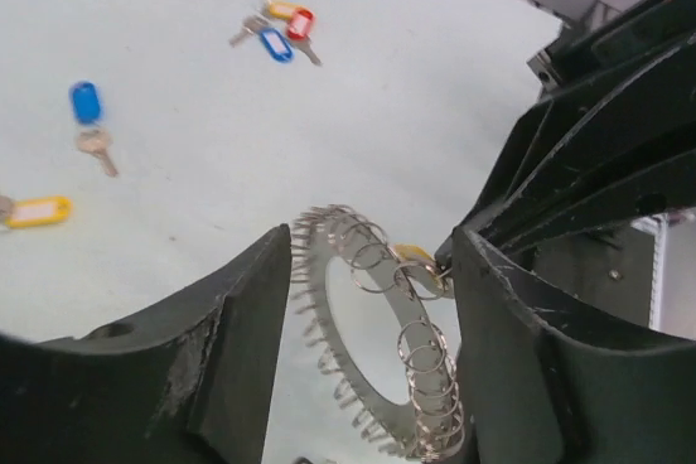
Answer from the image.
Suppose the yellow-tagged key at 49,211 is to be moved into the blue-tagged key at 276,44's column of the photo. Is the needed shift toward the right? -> Yes.
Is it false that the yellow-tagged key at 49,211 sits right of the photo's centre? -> Yes.
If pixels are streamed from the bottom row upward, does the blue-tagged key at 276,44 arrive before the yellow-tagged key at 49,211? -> No.
